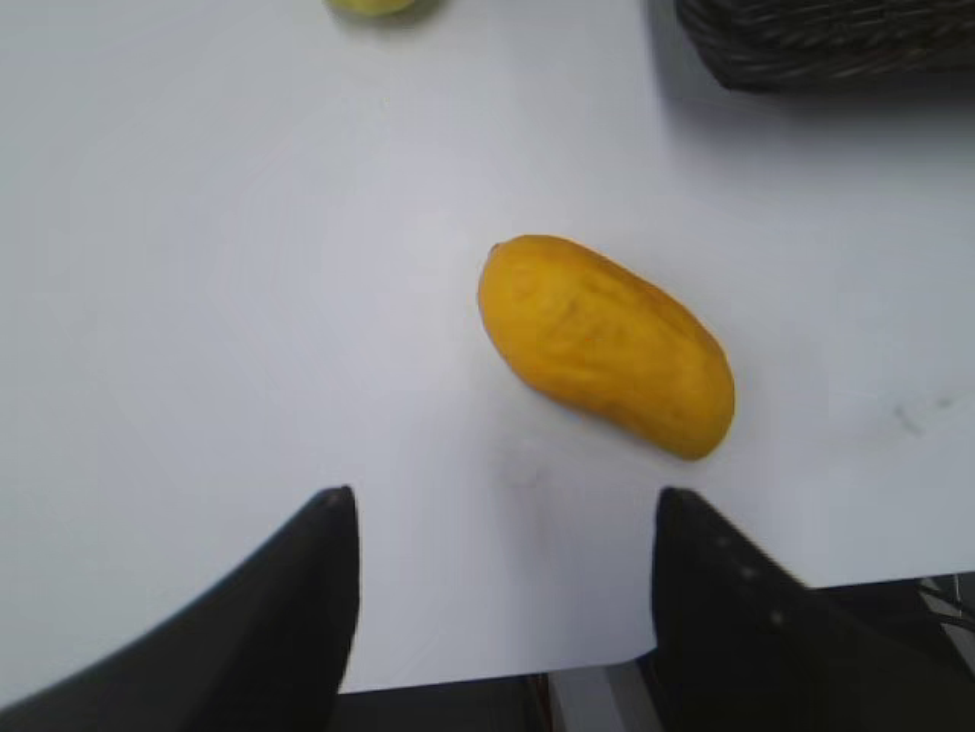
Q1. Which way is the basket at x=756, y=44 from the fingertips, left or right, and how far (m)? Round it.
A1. right by 0.08

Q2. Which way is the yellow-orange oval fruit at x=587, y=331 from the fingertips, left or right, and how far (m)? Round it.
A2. right by 0.03

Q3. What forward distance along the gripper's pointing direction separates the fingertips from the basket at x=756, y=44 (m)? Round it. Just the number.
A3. 0.16

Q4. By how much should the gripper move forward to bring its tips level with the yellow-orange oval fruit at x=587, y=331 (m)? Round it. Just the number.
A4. 0.17

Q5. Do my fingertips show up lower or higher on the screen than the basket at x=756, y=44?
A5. lower

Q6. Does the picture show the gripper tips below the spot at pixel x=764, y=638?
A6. no

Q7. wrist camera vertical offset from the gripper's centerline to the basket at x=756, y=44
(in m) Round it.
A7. up by 0.08

